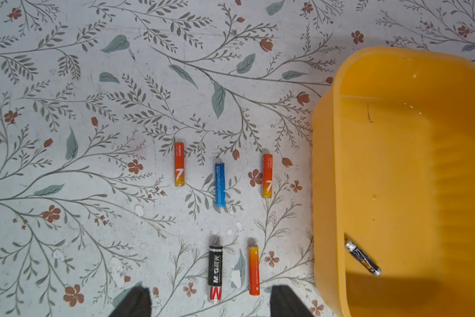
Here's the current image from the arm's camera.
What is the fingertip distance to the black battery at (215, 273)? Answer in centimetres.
Around 13.0 centimetres.
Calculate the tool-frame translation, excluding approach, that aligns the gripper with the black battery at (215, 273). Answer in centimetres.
Left: 0.2 centimetres / down: 9.4 centimetres.
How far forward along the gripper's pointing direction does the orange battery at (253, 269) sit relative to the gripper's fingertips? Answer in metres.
Around 0.096 metres.
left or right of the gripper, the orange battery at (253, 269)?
Right.
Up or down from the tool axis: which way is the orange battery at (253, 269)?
Down.
